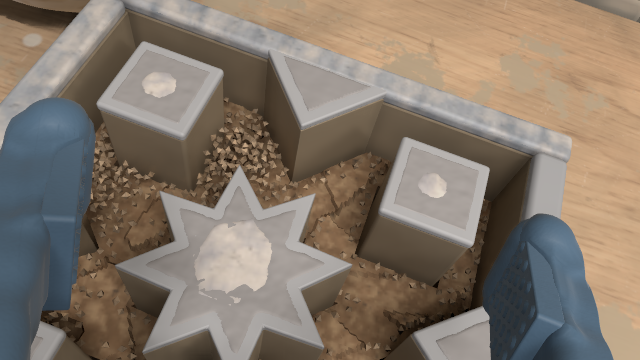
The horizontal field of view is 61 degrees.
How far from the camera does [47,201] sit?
0.09 metres

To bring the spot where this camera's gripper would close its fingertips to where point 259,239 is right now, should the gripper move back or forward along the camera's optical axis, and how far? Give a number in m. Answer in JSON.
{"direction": "forward", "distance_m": 0.066}

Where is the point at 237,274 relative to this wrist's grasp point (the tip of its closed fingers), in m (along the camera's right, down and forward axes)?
(-0.026, 0.027, 0.058)

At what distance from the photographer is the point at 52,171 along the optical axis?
101 millimetres

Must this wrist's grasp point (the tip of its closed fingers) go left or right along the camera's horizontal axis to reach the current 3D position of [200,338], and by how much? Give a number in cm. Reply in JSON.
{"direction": "left", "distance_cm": 3.9}

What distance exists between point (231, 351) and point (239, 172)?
69mm

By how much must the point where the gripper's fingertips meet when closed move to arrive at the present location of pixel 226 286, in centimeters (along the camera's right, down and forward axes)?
(-3.0, 3.1, 5.6)

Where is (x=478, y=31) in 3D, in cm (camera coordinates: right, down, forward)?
(12.5, -11.7, 42.8)

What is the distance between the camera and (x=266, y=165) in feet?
0.87

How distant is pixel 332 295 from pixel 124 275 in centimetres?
8.4

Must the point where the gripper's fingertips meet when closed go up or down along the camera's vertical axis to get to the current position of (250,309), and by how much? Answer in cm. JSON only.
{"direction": "down", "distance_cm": 3.8}

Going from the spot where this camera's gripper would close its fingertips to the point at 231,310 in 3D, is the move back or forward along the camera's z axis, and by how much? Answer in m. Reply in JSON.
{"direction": "forward", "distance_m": 0.052}

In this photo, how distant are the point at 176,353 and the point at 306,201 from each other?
73 mm

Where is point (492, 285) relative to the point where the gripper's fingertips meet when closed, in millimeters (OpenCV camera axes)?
(47, 20, 3)

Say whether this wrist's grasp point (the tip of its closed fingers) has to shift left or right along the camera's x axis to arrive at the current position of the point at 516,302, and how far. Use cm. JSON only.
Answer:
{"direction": "right", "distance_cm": 4.5}

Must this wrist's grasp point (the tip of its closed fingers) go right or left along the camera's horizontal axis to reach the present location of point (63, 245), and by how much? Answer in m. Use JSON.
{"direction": "left", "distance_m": 0.041}

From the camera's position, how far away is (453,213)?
21.9 cm

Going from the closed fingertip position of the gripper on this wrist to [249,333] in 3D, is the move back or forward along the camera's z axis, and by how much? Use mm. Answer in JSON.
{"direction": "forward", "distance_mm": 49}

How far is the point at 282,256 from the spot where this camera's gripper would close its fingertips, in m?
0.07

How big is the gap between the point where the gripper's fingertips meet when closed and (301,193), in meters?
0.13
